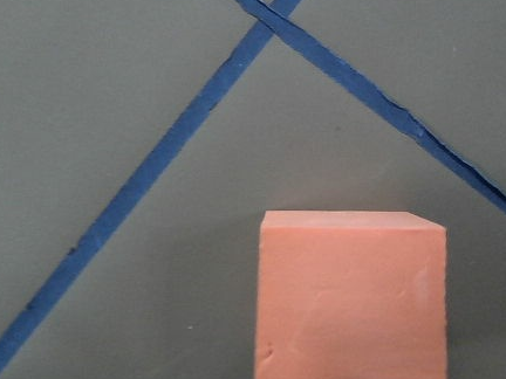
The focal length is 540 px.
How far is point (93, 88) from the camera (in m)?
0.241
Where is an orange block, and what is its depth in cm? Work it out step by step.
Location: (350, 326)
Opposite edges: (258, 307), (444, 307)
Size in the image = 444 - 258 = 186 px
Physical size ≈ 5.7 cm
Distance from the camera = focal length × physical size / size in the image = 540 × 5.7 / 186 = 16.5 cm
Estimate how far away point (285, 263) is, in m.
0.170
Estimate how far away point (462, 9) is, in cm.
24.1
